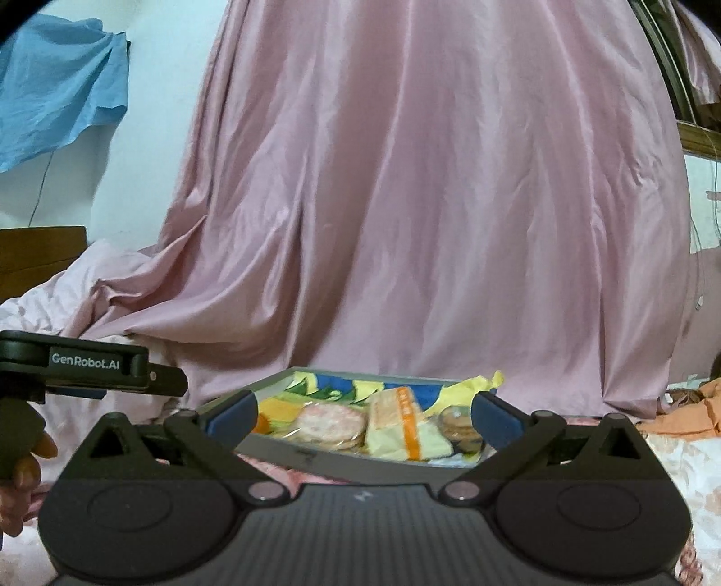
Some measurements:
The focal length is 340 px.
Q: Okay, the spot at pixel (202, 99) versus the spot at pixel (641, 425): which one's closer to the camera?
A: The spot at pixel (641, 425)
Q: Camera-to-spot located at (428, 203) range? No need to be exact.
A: 56 cm
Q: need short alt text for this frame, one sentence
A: A black two-jaw gripper faces a tray of wrapped packages in front of a draped pink cloth.
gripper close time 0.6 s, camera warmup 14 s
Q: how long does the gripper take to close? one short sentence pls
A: The gripper takes 0.6 s to close.
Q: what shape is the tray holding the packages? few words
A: Rectangular, with raised sides
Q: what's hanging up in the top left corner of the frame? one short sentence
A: It's a piece of blue cloth.
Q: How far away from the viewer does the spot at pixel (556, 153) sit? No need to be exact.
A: 46 cm
